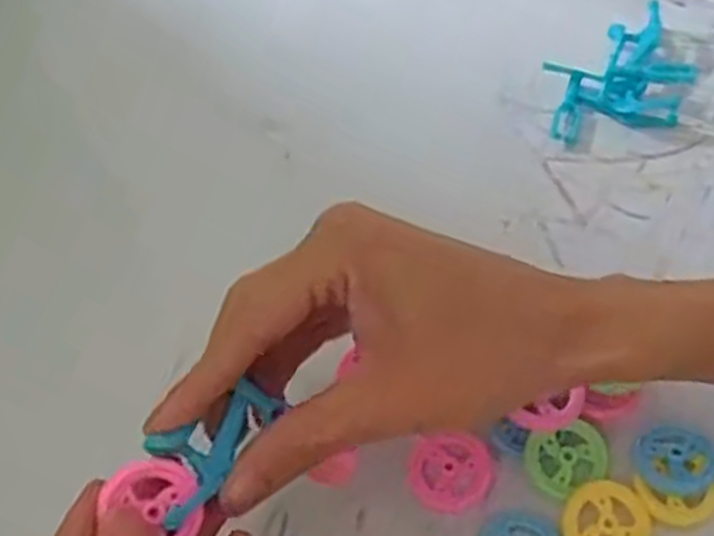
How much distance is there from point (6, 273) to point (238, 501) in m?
0.290

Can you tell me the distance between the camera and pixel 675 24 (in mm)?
443

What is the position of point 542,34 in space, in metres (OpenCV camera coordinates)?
(0.089, -0.112, 0.440)

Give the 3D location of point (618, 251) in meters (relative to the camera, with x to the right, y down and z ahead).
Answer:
(0.109, -0.007, 0.377)

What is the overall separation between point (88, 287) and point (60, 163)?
6.8 centimetres

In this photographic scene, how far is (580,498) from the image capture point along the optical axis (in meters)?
0.308

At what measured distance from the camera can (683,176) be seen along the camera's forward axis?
392mm

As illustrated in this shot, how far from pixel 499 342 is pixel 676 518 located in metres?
0.099

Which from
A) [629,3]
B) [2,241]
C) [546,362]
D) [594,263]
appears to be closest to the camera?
[546,362]

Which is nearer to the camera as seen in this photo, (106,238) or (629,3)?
(629,3)

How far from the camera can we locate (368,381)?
269mm

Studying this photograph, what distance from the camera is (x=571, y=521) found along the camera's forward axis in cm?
30.6

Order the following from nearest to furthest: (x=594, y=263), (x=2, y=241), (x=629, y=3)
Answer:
(x=594, y=263)
(x=629, y=3)
(x=2, y=241)

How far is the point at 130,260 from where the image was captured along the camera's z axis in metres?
0.513

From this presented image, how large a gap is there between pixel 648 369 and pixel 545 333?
1.34 inches

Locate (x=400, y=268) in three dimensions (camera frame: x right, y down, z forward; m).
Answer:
(0.013, 0.000, 0.268)

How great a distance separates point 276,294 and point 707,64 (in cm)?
26.5

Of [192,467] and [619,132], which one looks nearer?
[192,467]

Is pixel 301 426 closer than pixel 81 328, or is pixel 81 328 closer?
pixel 301 426

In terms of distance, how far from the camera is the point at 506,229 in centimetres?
38.8

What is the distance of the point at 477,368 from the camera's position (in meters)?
0.268

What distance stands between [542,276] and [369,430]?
7.2 centimetres

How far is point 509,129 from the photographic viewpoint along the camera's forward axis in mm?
416
